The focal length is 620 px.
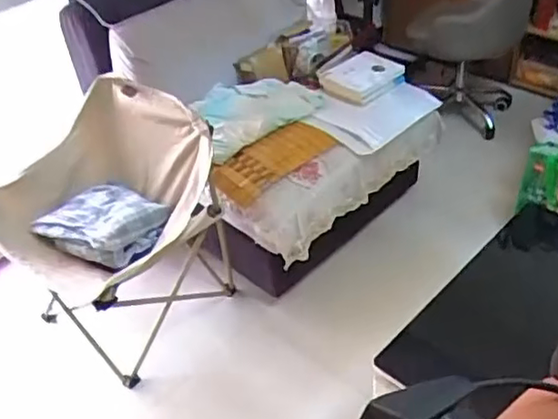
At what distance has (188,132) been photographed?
1700 mm

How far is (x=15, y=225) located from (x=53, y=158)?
0.212 meters

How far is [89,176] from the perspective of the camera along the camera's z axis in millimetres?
1865

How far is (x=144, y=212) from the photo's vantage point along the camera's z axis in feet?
5.626

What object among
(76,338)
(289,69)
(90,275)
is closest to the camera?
(90,275)

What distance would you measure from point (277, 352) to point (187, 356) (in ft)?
0.861

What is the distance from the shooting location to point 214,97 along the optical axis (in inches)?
77.31

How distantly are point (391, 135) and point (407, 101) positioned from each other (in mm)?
213

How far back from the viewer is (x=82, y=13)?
2.008 meters

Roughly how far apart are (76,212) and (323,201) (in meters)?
0.699

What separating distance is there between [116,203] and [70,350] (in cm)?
49.1

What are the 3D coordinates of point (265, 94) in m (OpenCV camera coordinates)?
(-0.044, -0.371, 2.007)

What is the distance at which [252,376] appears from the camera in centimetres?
177.0

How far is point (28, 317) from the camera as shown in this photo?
201.8 centimetres

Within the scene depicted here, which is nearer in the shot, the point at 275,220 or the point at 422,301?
the point at 275,220

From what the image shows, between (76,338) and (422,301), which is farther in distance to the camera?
(422,301)

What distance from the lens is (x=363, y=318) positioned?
2.097 metres

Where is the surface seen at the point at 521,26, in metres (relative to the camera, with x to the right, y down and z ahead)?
(0.990, -0.746, 2.508)

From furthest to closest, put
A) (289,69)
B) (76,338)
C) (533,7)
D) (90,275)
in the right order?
(533,7) > (289,69) > (76,338) > (90,275)

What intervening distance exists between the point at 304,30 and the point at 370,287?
35.43 inches

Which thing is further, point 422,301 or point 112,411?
point 422,301

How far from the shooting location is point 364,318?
6.878 ft

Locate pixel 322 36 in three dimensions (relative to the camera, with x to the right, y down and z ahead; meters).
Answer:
(0.155, -0.609, 2.189)
